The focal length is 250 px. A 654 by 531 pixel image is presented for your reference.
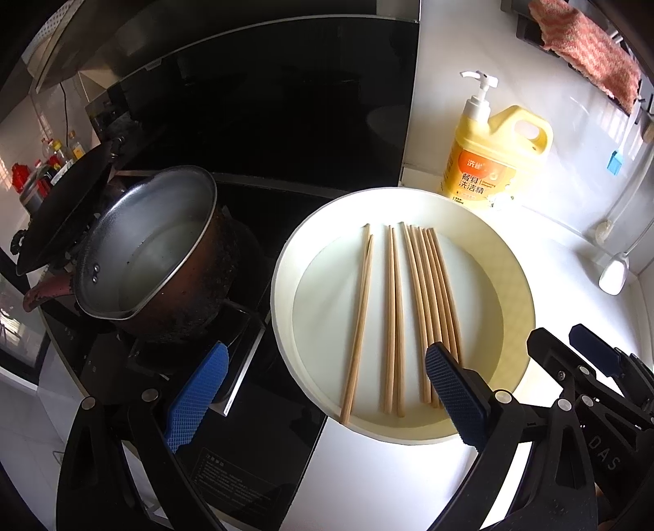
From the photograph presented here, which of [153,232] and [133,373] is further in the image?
[153,232]

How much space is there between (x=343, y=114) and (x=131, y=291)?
362 millimetres

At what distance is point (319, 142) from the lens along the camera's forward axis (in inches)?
13.20

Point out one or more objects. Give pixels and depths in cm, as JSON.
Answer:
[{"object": "metal pot", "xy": [151, 254], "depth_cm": 28.1}, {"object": "round cream plate", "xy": [512, 270], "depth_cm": 24.4}]

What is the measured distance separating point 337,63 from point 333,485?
47.4cm

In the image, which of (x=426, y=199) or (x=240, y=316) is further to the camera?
(x=426, y=199)

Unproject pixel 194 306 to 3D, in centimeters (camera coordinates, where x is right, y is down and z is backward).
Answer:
(-11.9, 3.0, -20.2)

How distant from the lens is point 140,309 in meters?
0.148

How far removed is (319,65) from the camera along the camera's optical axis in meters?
0.234

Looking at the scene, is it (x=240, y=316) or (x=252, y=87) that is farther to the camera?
(x=252, y=87)

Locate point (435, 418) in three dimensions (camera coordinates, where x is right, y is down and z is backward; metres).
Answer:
(0.108, 0.146, -0.203)

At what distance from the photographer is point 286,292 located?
25.8cm

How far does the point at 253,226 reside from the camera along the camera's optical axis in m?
0.379

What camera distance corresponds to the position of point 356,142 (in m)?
0.317

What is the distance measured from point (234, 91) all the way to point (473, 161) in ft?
1.186

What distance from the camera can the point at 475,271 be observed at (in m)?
0.293

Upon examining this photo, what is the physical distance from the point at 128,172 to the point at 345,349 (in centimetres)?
82.3

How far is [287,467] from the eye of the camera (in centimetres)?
20.1
